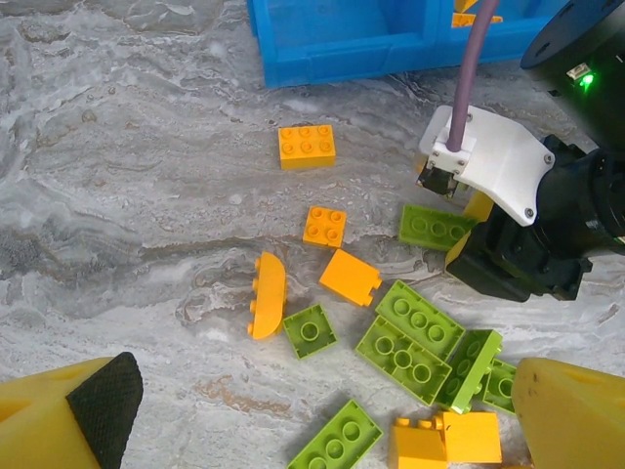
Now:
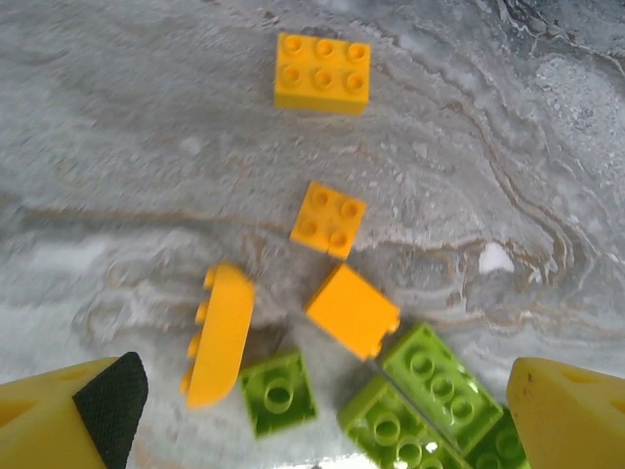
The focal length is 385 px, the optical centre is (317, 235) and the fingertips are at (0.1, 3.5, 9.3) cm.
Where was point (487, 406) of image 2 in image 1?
[455, 330]
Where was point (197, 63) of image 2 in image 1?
[234, 154]
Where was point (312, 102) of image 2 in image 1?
[303, 161]
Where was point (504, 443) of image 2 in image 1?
[469, 348]
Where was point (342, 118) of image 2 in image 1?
[323, 169]
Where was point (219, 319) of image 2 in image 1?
[266, 284]
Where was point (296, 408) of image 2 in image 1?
[322, 338]
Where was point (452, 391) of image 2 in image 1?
[427, 321]
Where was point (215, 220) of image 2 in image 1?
[255, 239]
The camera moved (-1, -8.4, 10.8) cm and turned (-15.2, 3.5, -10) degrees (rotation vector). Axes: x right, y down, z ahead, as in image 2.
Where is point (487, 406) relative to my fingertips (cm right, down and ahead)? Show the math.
Same point in image 1: (455, 330)
Lens distortion: small
Without the rotation = (455, 330) rotated by (15.2, -3.5, 10) degrees = (416, 245)
Parallax in y = 245 − 406 = -161 px
Pixels from centre = 245 − 235 = 10 px
Depth = (focal length × move down − pixels from centre × move ahead) / parallax = (385 × (-8.4) − 10 × 10.8) / (-161) = (-3234 − 108) / (-161) = -3342 / (-161) = 20.8 cm
Right of the camera ≈ 9.3 cm
Down from the camera ≈ 9.4 cm
Offset = (right, down, depth) − fingertips = (9.3, 9.4, 20.8) − (0.1, 3.5, 9.3) = (9.2, 5.9, 11.5) cm
Between the fingers? no
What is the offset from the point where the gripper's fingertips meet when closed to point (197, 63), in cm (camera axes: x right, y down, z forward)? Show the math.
Same point in image 1: (234, 154)
Lens distortion: small
Without the rotation = (234, 154) rotated by (15.2, -3.5, 10) degrees = (226, 19)
Parallax in y = 19 − 63 = -44 px
Pixels from centre = 19 − 235 = -216 px
Depth = (focal length × move down − pixels from centre × move ahead) / parallax = (385 × (-8.4) − (-216) × 10.8) / (-44) = (-3234 − (-2332.8)) / (-44) = -901.2 / (-44) = 20.5 cm
Right of the camera = (x − centre x) × depth / focal length = (197 − 317) × 20.5 / 385 = -6.4 cm
Down from the camera = (y − centre y) × depth / focal length = (63 − 235) × 20.5 / 385 = -9.2 cm
Offset = (right, down, depth) − fingertips = (-6.4, -9.2, 20.5) − (0.1, 3.5, 9.3) = (-6.5, -12.7, 11.2) cm
Between the fingers? no
